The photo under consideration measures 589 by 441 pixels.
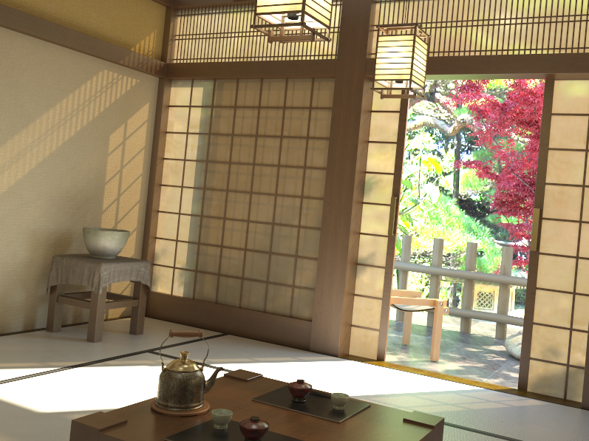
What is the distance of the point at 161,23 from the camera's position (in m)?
6.12

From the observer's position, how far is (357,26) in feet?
16.9

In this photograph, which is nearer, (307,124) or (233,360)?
(233,360)

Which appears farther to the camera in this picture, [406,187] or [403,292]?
[406,187]

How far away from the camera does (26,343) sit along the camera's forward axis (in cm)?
475

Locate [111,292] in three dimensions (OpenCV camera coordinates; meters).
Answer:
(-1.62, 0.63, 5.93)

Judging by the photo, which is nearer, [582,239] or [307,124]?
[582,239]

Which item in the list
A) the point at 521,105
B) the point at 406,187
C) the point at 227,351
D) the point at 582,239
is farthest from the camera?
the point at 406,187

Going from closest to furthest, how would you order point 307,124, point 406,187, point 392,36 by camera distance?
point 392,36 < point 307,124 < point 406,187

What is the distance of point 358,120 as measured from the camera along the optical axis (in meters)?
5.13

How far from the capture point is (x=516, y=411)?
407 centimetres

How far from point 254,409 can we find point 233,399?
14 cm

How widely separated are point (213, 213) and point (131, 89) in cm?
133

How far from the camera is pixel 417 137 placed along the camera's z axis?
433 inches

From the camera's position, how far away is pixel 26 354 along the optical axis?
4.43 meters

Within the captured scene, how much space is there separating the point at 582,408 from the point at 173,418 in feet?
9.93

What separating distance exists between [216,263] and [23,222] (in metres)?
1.63

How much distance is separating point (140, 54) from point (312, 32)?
3743 millimetres

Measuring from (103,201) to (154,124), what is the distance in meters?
0.92

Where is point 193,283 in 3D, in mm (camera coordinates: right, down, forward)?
(-916, 567, 6013)

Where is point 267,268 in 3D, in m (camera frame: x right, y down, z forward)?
(-0.23, 0.41, 5.62)

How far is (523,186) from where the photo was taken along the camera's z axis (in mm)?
7559

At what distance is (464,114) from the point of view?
1084 cm
